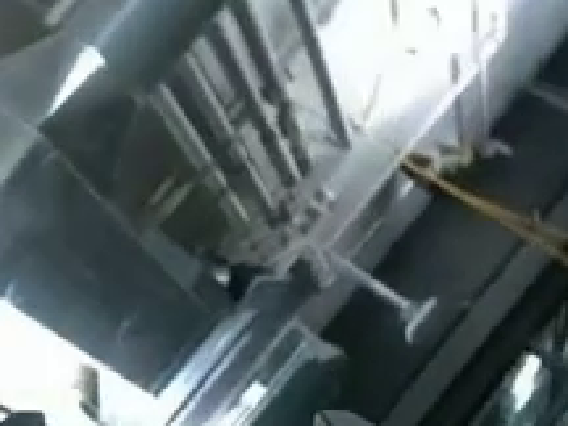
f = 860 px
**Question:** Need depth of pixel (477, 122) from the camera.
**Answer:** Approximately 5.22 m

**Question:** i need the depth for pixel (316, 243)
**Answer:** Approximately 4.50 m

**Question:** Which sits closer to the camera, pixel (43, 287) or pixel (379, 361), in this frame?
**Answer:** Pixel (43, 287)

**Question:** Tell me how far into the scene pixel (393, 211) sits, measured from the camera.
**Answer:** Approximately 5.00 m

